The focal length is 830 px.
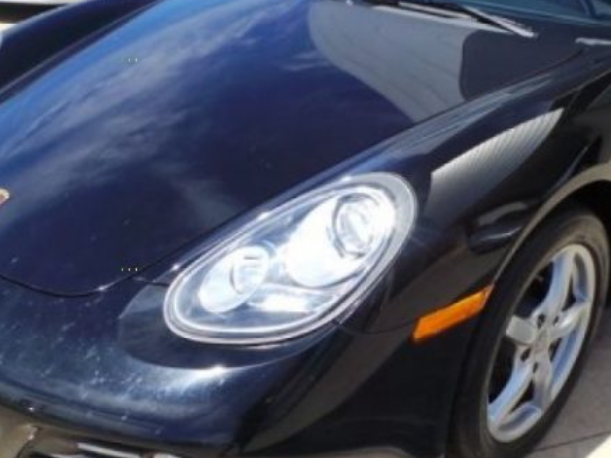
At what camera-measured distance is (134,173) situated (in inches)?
71.3

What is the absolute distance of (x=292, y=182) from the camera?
1679 mm

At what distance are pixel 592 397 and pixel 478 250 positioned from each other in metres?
0.92

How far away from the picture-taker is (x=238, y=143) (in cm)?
183

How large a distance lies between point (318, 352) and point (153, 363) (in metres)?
0.28

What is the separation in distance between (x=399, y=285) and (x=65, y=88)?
115cm

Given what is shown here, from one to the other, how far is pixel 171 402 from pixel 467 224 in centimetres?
63

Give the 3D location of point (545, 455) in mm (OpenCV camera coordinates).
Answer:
(610, 577, 2078)

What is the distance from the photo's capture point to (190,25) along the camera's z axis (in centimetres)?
244

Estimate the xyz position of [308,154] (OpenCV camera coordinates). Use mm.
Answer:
(7, -157, 1745)

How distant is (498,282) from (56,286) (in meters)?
0.86

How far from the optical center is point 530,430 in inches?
79.3

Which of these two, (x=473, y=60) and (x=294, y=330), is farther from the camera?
(x=473, y=60)

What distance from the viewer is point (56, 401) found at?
4.91ft

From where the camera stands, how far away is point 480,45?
2121mm

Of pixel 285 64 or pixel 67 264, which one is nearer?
pixel 67 264

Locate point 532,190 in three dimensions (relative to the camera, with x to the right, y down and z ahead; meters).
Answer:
(0.47, -0.08, 1.70)

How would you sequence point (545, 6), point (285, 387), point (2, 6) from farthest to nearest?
point (2, 6), point (545, 6), point (285, 387)

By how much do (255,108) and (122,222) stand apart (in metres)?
0.44

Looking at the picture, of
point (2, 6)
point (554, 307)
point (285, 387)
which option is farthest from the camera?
point (2, 6)

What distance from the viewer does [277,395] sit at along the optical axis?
4.71 feet

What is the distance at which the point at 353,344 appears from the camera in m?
1.47

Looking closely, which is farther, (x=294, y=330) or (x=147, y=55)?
(x=147, y=55)
